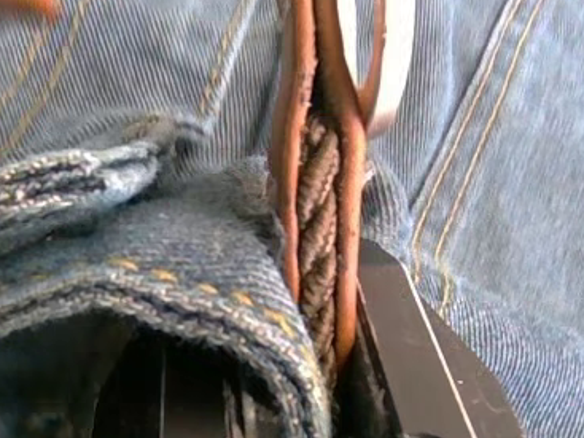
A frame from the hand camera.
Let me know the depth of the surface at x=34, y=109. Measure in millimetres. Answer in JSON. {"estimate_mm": 126}
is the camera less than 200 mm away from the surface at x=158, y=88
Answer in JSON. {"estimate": true}
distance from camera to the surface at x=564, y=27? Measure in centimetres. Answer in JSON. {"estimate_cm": 18.0}
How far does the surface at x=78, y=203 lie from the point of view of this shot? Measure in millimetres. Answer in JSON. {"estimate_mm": 71}
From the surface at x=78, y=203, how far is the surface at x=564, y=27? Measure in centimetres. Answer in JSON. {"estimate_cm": 15.4}
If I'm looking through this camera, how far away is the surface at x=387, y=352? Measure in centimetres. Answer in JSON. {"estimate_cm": 6.4}
